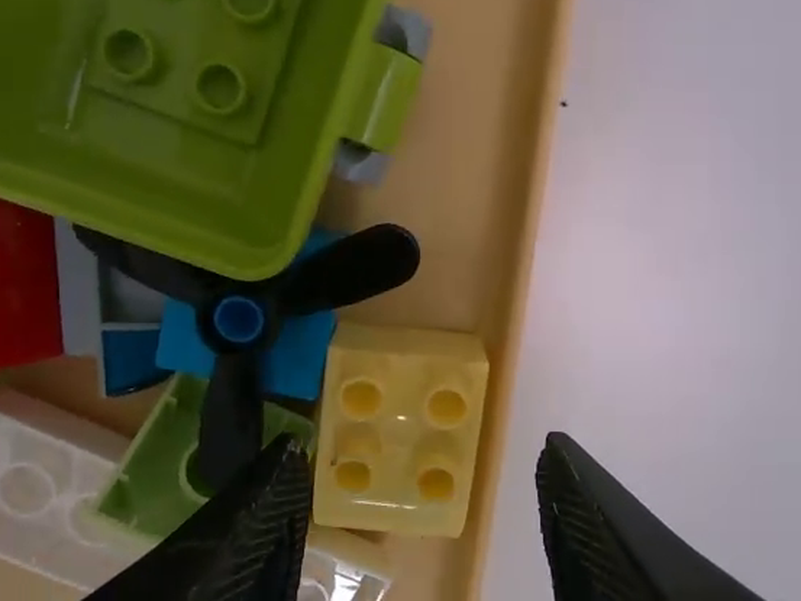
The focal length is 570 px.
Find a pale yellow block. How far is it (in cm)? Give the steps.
Position in the image: (404, 432)
Endpoints: (386, 532), (412, 328)
Size in pixels = sqrt((412 - 386)^2 + (532 - 328)^2) = 206 px
Physical size ≈ 4.3 cm
Depth = focal length * physical size / size in pixels = 570 * 4.3 / 206 = 11.9 cm
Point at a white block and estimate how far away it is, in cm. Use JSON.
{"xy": [16, 487], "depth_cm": 11.9}
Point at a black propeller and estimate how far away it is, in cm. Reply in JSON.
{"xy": [342, 272], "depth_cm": 9.9}
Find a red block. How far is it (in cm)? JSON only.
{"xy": [0, 286], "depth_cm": 10.3}
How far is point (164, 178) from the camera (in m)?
0.095
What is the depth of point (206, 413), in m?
0.100
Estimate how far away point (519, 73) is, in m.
0.120
